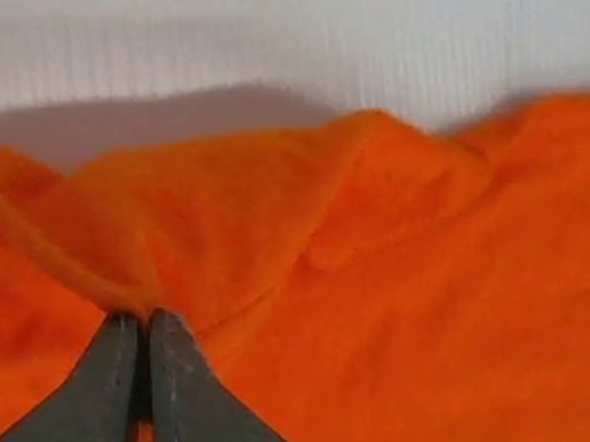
Which would the camera see as farther away: the spot at [5, 158] or the spot at [557, 245]?

The spot at [557, 245].

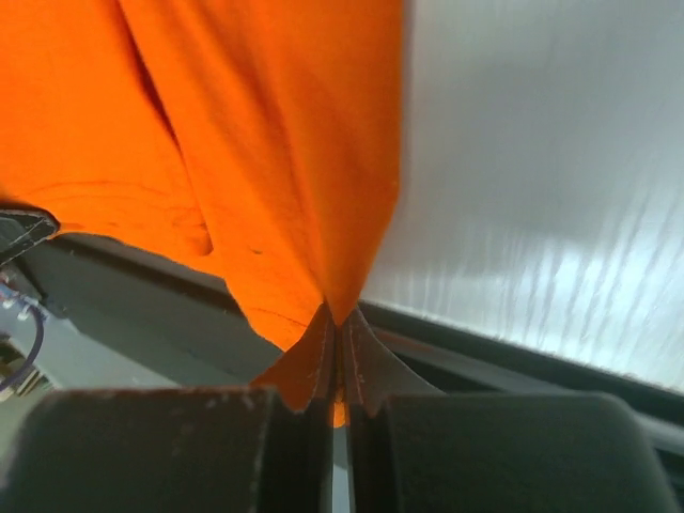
Which would the camera see as farther away: the spot at [366, 371] or the spot at [238, 355]?

The spot at [238, 355].

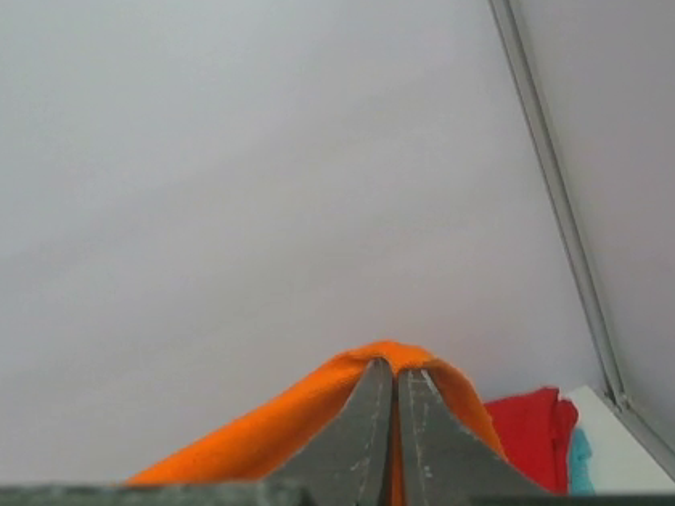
Which would the camera see as farther away: the spot at [510, 18] or the spot at [190, 442]?

The spot at [190, 442].

